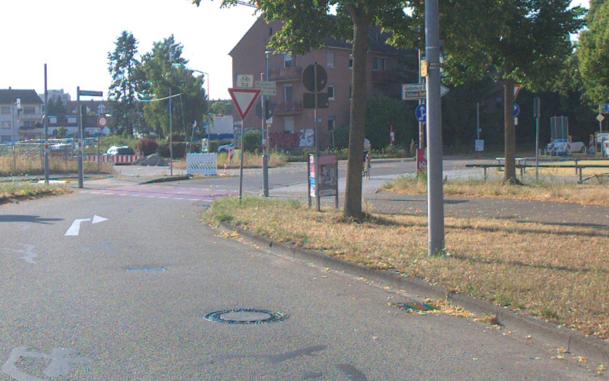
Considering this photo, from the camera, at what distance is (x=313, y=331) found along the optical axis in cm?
724

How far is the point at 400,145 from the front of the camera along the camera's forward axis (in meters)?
68.7

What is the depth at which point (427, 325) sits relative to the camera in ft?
25.2

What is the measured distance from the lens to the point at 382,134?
253 feet

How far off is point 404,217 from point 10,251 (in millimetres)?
7347

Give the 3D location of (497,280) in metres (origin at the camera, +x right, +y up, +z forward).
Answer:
(1.88, -0.84, 8.94)

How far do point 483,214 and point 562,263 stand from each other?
7638 mm

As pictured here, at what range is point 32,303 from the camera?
8.53 m

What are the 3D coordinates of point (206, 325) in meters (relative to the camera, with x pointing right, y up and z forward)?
(-0.84, -1.10, 7.60)

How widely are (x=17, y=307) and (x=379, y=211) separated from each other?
11.2 meters

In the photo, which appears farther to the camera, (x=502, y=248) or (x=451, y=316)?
(x=502, y=248)

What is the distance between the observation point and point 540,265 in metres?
10.4

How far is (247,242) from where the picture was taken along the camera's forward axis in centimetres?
1438

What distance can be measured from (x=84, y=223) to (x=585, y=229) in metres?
9.56

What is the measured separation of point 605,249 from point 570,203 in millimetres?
8317

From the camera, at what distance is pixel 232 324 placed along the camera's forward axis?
760 cm

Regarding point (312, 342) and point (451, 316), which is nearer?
point (312, 342)

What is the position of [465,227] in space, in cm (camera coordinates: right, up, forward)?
(265, -57, 1501)

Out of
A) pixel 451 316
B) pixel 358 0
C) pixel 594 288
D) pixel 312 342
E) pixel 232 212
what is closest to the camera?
pixel 312 342

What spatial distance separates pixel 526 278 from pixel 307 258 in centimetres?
356

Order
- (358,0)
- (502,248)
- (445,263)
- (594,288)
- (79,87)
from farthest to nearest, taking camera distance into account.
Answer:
1. (79,87)
2. (358,0)
3. (502,248)
4. (445,263)
5. (594,288)

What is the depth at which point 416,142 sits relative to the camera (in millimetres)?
79256
